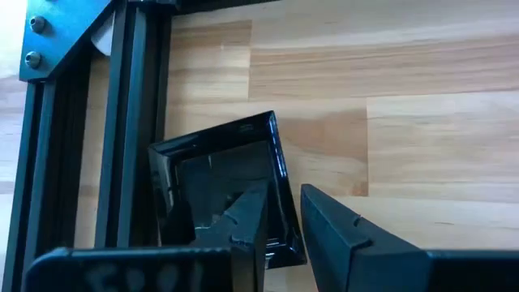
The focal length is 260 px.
how far ahead along the gripper direction is the square black mini shaped plate near column 219, row 195
-> 1.0 centimetres
Measure the sideways offset of the frame rail near column 129, row 122 from the jaws.
A: left: 7.2 centimetres B: right: 7.2 centimetres
-> A: left: 7.2 centimetres
What's the planar correction from the current tool axis to the square black mini shaped plate near column 219, row 195?
A: left: 3.0 centimetres; down: 0.6 centimetres B: right: 3.0 centimetres; down: 0.6 centimetres
-> A: left: 3.0 centimetres; down: 0.6 centimetres
